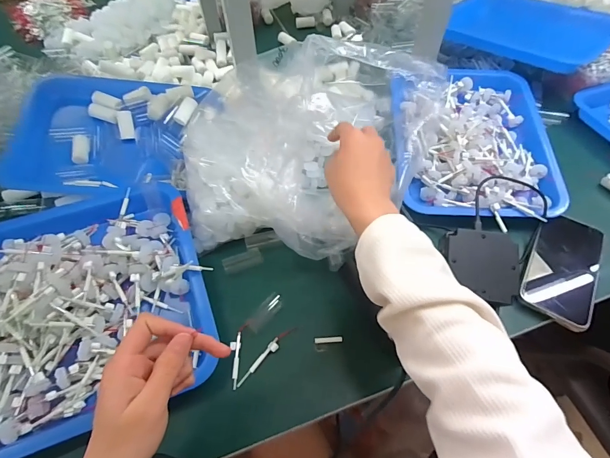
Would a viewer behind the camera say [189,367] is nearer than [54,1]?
Yes

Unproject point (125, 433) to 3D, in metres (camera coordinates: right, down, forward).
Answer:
(-0.120, 0.137, 0.237)

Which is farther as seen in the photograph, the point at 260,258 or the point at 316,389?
the point at 260,258

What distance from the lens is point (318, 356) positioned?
392 millimetres

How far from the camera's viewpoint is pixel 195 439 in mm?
343

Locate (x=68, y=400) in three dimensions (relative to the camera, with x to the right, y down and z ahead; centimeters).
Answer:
(-23.9, 17.3, 35.6)

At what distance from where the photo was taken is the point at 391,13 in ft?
2.454

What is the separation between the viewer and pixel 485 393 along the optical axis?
0.724 ft

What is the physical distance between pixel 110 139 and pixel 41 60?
13.75 inches

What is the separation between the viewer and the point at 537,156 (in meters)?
0.518

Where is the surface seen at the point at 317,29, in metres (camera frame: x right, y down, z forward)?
(0.029, -0.450, 0.797)

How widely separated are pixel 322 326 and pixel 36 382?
295 mm

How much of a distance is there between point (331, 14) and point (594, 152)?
60.6 centimetres

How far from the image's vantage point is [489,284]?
0.380 metres

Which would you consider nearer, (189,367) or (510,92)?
(189,367)

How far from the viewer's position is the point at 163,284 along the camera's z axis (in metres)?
0.409

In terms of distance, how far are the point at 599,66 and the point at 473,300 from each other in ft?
2.108

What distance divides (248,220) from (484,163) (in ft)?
1.104

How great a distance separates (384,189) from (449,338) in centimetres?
15.8

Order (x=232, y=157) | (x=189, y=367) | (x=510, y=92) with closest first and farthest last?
(x=189, y=367), (x=232, y=157), (x=510, y=92)

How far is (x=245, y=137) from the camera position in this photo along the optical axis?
476 mm

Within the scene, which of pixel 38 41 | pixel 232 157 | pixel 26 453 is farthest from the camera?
pixel 38 41

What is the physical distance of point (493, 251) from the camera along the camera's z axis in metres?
0.390
